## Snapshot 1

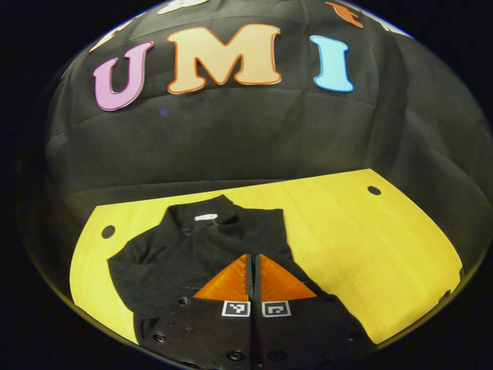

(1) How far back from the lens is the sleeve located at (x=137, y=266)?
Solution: approx. 22.2 cm
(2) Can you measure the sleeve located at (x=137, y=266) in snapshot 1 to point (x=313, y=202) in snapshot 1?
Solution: approx. 42.5 cm
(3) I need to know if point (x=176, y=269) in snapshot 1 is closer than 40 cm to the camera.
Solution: yep
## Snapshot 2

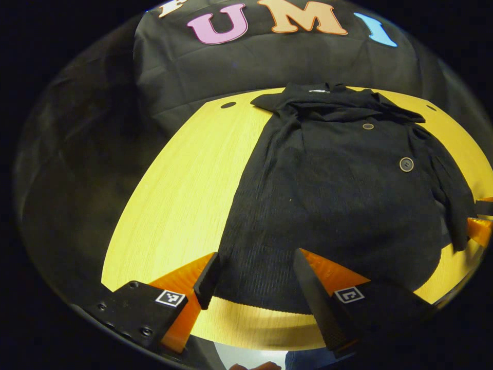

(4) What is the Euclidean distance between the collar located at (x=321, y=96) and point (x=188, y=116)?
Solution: approx. 71.8 cm
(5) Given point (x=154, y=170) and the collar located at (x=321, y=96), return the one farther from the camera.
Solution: point (x=154, y=170)
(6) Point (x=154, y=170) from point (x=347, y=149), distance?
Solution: approx. 33.8 cm
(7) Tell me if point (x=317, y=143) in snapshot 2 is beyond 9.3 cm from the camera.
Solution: yep
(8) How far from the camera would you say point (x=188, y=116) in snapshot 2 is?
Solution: approx. 74.9 cm
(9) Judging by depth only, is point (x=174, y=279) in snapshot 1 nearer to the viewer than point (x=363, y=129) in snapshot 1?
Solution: yep
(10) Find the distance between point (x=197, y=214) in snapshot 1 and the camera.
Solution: approx. 34.8 cm
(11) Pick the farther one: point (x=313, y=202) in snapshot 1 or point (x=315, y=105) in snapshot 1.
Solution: point (x=315, y=105) in snapshot 1
